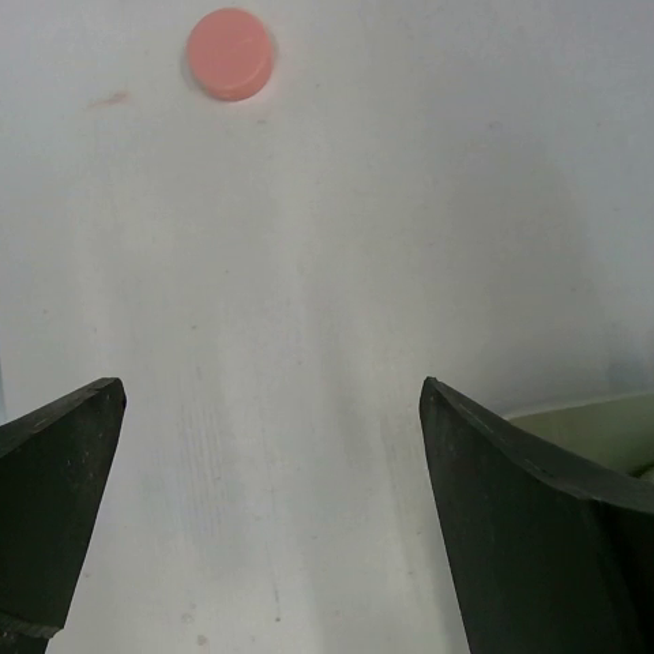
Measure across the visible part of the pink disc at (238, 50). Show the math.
Real span ≈ 5.3 cm
Opposite edges: (194, 73), (267, 36)
Apparent span = √((267 - 194)² + (73 - 36)²) = 82 px
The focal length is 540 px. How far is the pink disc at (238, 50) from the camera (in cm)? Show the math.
Distance from the camera = focal length · real span / apparent span = 540 · 5.3 / 82 = 34.9 cm
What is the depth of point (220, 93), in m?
0.350
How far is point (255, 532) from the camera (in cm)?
32.4
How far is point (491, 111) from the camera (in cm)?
34.3
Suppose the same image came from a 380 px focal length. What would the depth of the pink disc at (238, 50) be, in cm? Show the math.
Distance from the camera = focal length · real span / apparent span = 380 · 5.3 / 82 = 24.6 cm
